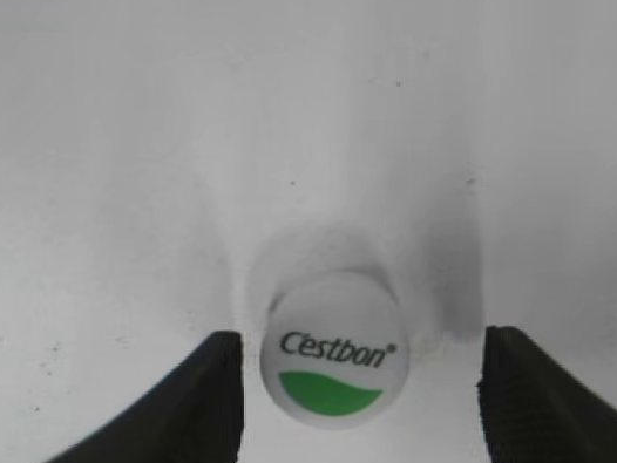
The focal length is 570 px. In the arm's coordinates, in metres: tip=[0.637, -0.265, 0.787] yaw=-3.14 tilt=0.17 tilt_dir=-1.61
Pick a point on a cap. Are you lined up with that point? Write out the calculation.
Cap: at (331, 362)
Where the gripper would land: (365, 373)
Gap right in the image: about -0.007 m
Gap up in the image: about 0.008 m
Image right, in the arm's axes = (cos(yaw), sin(yaw)) = (cos(-3.14), sin(-3.14)) = (-1.000, -0.002)
Image up, in the arm's axes = (-sin(yaw), cos(yaw)) = (0.002, -1.000)
Move = gap right * image right + gap up * image up = -0.007 * (-1.000, -0.002) + 0.008 * (0.002, -1.000) = (0.007, -0.008) m
New position = tip + move = (0.637, -0.265) + (0.007, -0.008) = (0.644, -0.273) m
Distance to move = sqrt(0.007^2 + (-0.008)^2) = 0.011 m
Lined up (within 0.02 m)? 0.011 < 0.02, so yes
